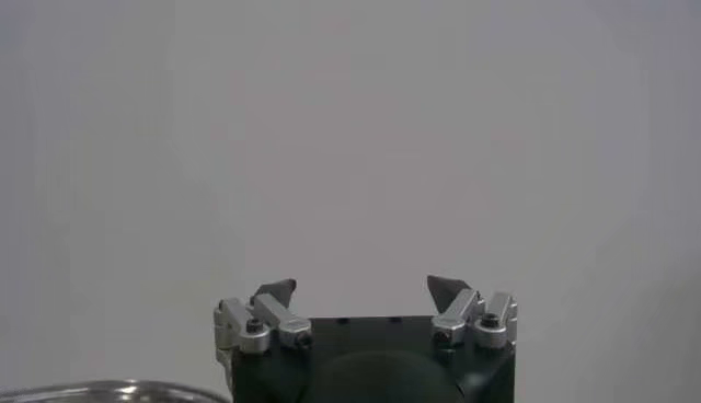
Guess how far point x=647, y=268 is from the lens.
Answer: 0.482 meters.
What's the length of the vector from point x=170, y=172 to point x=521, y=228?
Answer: 0.449 meters.
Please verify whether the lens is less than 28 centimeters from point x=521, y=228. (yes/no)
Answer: No.
